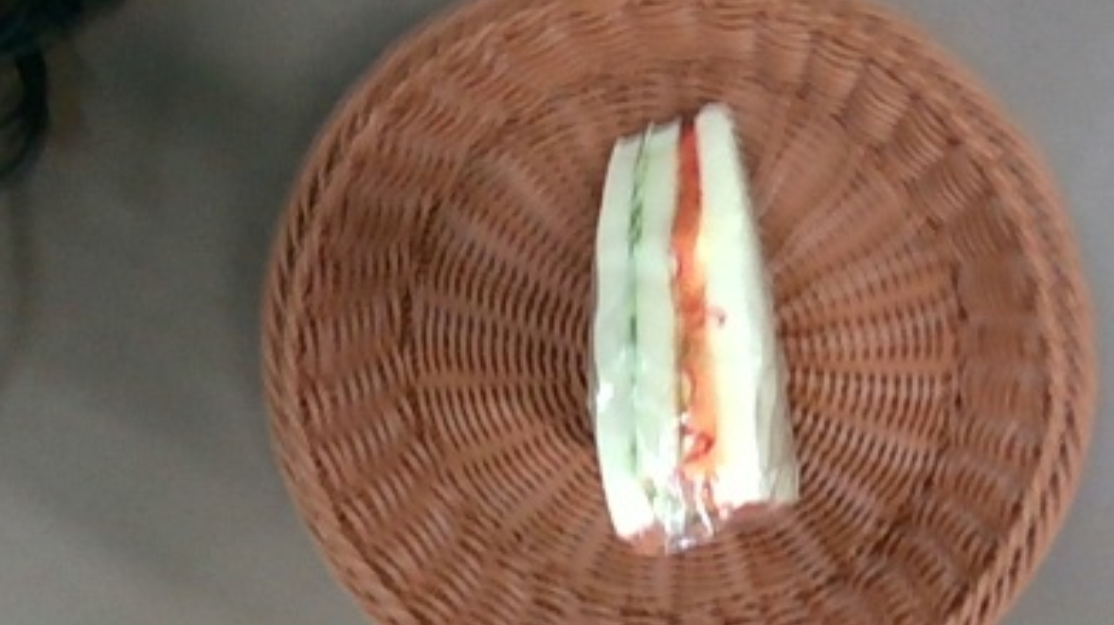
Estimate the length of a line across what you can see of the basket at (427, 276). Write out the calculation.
Actual size ≈ 29.4 cm
Edge pixels: (265, 355), (1092, 355)
Size in the image = 1092 − 265 = 827 px
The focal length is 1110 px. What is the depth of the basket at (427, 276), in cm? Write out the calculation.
Distance from the camera = focal length × actual size ÷ size in the image = 1110 × 29.4 ÷ 827 = 39.5 cm
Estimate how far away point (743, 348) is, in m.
0.344
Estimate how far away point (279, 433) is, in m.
0.407
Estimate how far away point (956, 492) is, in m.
0.424
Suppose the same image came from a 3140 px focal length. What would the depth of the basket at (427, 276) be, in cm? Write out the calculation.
Distance from the camera = focal length × actual size ÷ size in the image = 3140 × 29.4 ÷ 827 = 111.6 cm
